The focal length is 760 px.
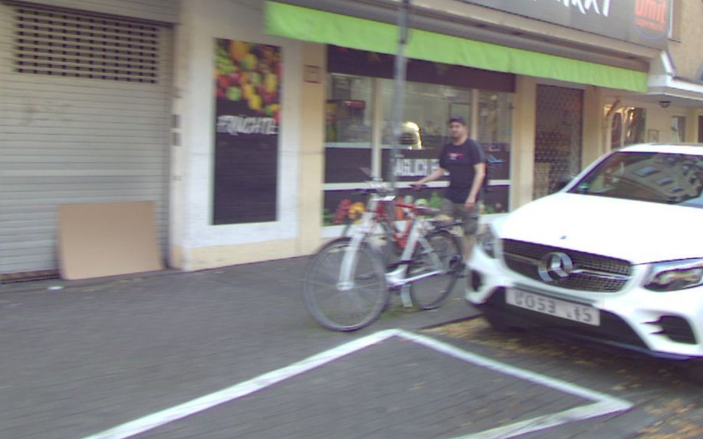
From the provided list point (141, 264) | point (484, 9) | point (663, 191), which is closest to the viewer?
point (663, 191)

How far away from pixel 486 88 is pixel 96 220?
8.13 metres

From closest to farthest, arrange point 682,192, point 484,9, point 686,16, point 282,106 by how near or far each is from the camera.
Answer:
point 682,192 < point 282,106 < point 484,9 < point 686,16

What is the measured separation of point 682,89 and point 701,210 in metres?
9.68

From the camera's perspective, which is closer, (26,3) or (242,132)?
(26,3)

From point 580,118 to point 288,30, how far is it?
9.02m

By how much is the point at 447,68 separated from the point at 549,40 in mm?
1466

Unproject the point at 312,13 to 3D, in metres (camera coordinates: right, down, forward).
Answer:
(-0.42, -2.07, 7.85)

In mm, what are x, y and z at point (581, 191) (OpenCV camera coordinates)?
(1899, -236, 6617)

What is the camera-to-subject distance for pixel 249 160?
8.69 metres

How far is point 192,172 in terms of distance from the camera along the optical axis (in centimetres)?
813

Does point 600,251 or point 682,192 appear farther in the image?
point 682,192

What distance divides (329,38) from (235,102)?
4.24 ft

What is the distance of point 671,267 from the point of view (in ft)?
17.0

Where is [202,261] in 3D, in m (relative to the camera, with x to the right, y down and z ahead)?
(-1.64, 0.45, 8.36)

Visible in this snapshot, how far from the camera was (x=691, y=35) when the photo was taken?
57.4 feet

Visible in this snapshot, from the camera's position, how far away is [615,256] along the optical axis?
535cm

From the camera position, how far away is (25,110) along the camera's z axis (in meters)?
7.07

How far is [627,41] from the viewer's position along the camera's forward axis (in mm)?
12717

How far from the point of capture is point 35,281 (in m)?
7.15

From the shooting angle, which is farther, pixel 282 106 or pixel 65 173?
pixel 282 106

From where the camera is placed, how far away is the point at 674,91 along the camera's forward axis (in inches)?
578

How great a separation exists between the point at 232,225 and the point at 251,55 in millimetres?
1885
